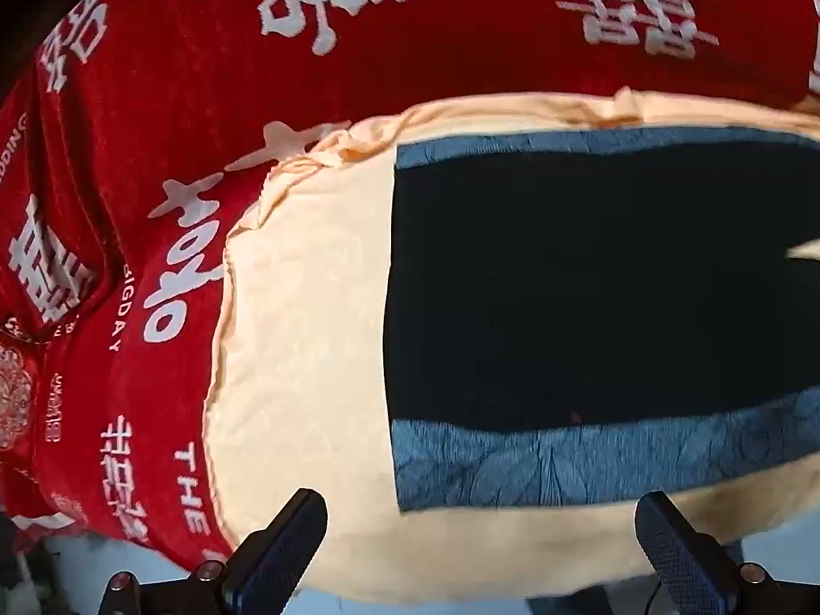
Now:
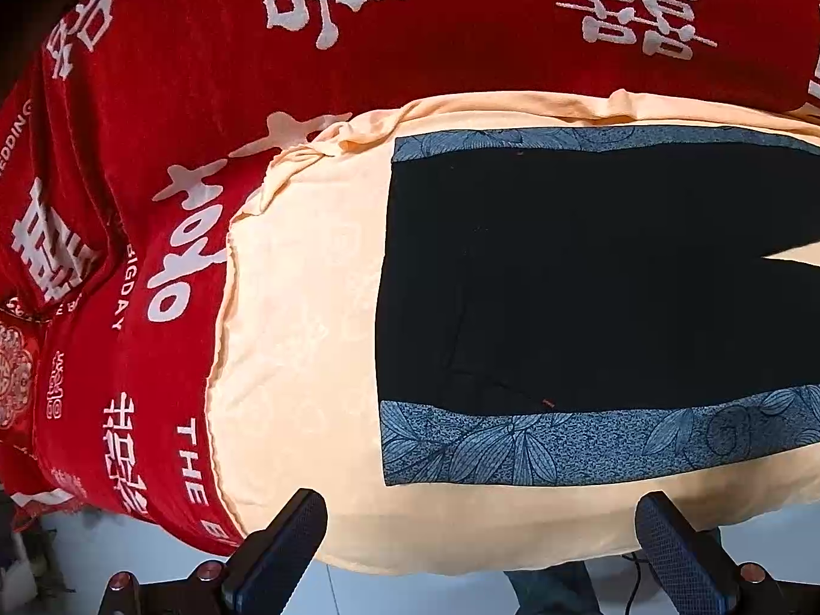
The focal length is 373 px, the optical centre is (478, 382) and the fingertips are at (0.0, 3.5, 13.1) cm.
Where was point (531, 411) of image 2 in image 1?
[556, 427]
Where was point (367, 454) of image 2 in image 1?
[378, 480]
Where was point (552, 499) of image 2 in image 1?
[581, 519]
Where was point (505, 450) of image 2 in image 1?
[530, 470]
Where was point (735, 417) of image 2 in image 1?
[767, 422]
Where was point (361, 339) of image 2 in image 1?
[367, 357]
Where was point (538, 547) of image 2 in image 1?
[565, 569]
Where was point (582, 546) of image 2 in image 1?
[612, 567]
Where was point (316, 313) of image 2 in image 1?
[319, 331]
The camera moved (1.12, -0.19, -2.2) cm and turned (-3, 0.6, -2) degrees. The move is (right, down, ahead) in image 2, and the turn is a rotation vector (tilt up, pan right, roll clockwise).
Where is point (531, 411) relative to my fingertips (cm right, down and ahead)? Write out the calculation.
Same point in image 1: (556, 427)
Lens distortion: too large to triangulate
Depth by eye ~ 27.0 cm
Right of the camera = (x - centre x) * depth / focal length = (531 - 478) * 27.0 / 373 = 3.8 cm
Down from the camera = (y - centre y) * depth / focal length = (411 - 382) * 27.0 / 373 = 2.1 cm
From the fingertips = (right, down, depth) - fingertips = (3.8, 2.1, 27.0) - (0.0, 3.5, 13.1) = (3.8, -1.4, 13.9) cm
Between the fingers? no
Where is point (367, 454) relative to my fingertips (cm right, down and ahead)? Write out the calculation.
Same point in image 1: (378, 480)
Lens distortion: small
With the camera's turn undone = (378, 480) rotated by (3, -0.6, 2) degrees = (372, 456)
Disparity in x = 372 - 367 = 5 px, too small to triangulate
Depth by eye ~ 29.4 cm
Right of the camera ~ -9.1 cm
Down from the camera ~ 5.9 cm
From the fingertips = (right, down, depth) - fingertips = (-9.1, 5.9, 29.4) - (0.0, 3.5, 13.1) = (-9.1, 2.4, 16.3) cm
Between the fingers? no
